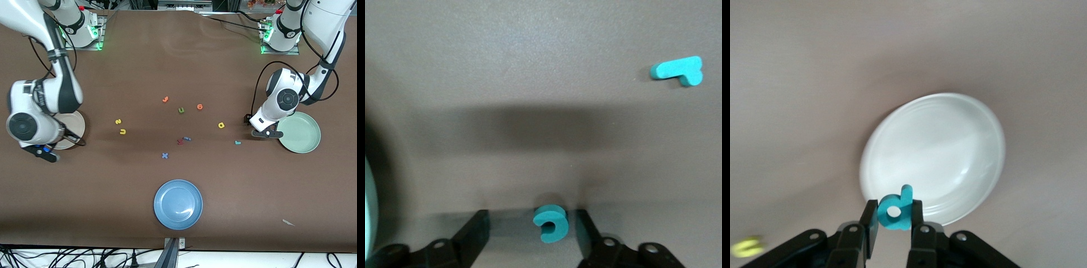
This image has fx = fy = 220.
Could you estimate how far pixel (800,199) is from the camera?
27.9cm
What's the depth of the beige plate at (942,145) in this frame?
30.4cm
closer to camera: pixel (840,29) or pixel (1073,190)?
pixel (840,29)
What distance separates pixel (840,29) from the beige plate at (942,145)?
19.1cm
